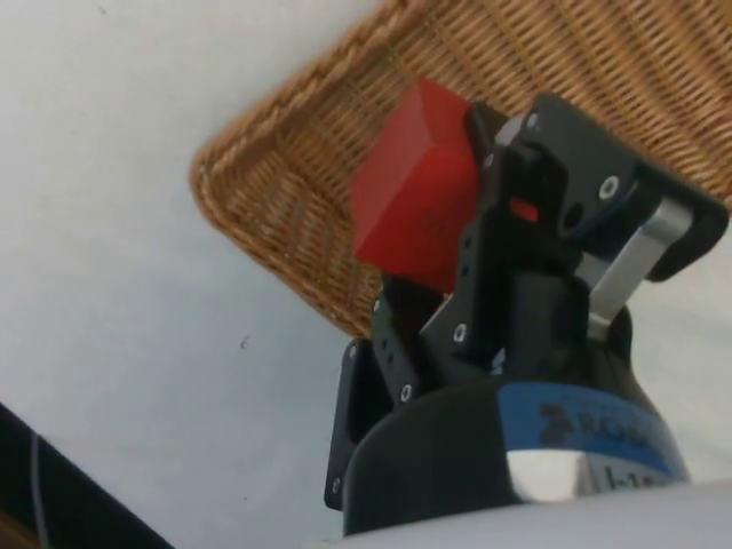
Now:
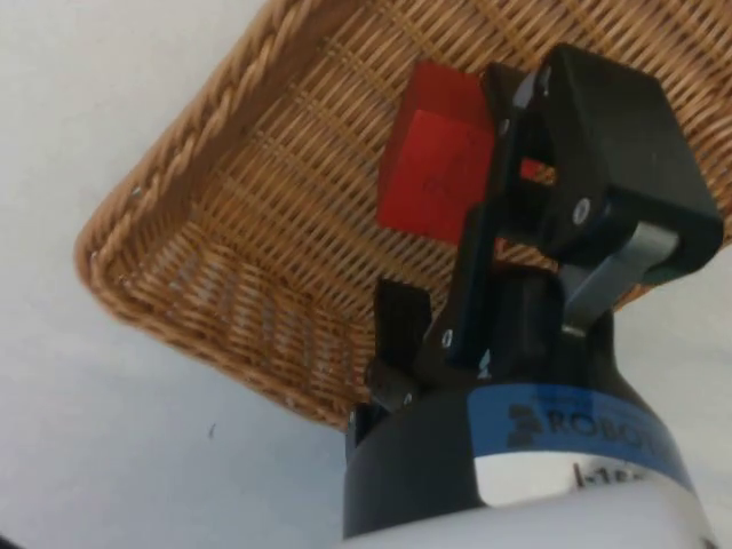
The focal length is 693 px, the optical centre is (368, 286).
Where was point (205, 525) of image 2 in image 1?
[216, 425]
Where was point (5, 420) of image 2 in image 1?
[57, 307]
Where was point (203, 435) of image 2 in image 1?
[234, 342]
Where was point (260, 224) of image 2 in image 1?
[333, 161]
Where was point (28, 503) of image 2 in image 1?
[57, 387]
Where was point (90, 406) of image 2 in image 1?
[139, 304]
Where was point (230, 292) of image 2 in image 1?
[298, 215]
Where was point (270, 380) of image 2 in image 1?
[323, 295]
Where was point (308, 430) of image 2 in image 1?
[327, 349]
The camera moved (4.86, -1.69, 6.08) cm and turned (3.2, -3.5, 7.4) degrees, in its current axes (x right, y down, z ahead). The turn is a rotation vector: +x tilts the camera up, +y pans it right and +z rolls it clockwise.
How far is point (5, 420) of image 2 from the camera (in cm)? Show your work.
Same point in image 1: (57, 307)
Lens distortion: small
With the camera's turn undone = (57, 307) rotated by (-3.2, 3.5, -7.4) degrees = (113, 381)
Shift in x = 113 - 5 = 108 px
Pixels from centre = 113 - 368 = -255 px
Depth = (focal length × move right - pixels from centre × move ahead) / shift = (693 × 4.86 - (-255) × 6.08) / 108 = (3367.98 - (-1550.4)) / 108 = 4918.38 / 108 = 45.5 cm
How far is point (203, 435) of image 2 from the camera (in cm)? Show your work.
Same point in image 1: (234, 342)
Lens distortion: small
With the camera's turn undone = (234, 342) rotated by (-3.2, 3.5, -7.4) degrees = (287, 394)
Shift in x = 287 - 203 = 84 px
Pixels from centre = 287 - 368 = -81 px
Depth = (focal length × move right - pixels from centre × move ahead) / shift = (693 × 4.86 - (-81) × 6.08) / 84 = (3367.98 - (-492.48)) / 84 = 3860.46 / 84 = 46.0 cm
